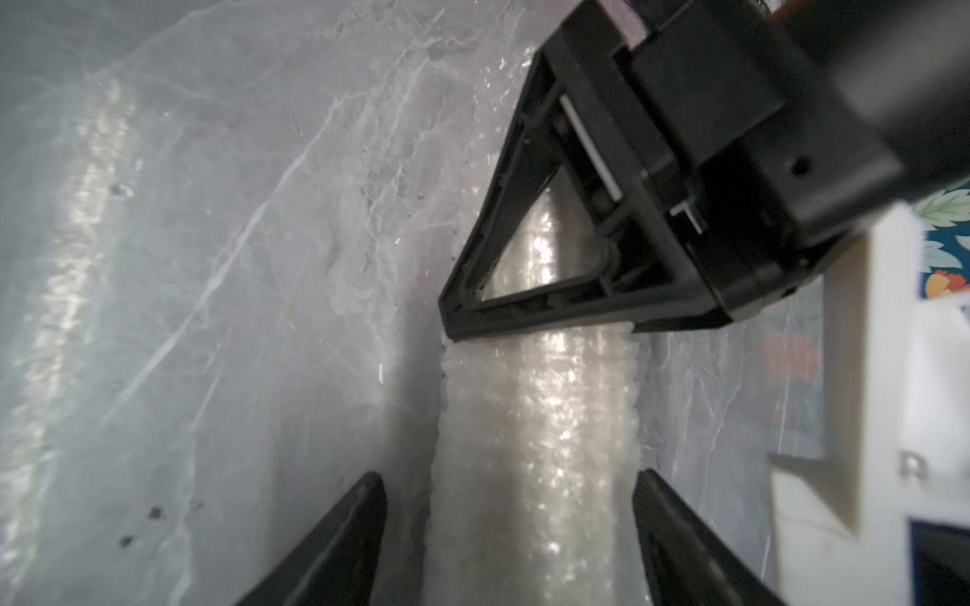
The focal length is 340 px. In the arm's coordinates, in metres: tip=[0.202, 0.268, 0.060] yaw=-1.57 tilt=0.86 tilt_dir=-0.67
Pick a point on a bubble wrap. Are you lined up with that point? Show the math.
Bubble wrap: pixel (541, 399)
Going straight down, the gripper lands at: (489, 483)
Offset right in the picture ≈ 0.010 m
Offset up in the picture ≈ 0.023 m
Picture right, in the arm's axes = (cos(yaw), sin(yaw)) = (cos(-1.57), sin(-1.57)) = (0.001, -1.000)
Picture up, in the arm's axes = (-sin(yaw), cos(yaw)) = (1.000, 0.001)
Move = offset right * picture right + offset up * picture up = 0.010 * (0.001, -1.000) + 0.023 * (1.000, 0.001) = (0.023, -0.010) m
Goal = tip + move = (0.202, 0.268) + (0.023, -0.010) = (0.225, 0.258) m
Length of the move = sqrt(0.023^2 + (-0.010)^2) = 0.025 m
Lined up (within 0.02 m)? 0.025 >= 0.02, so no
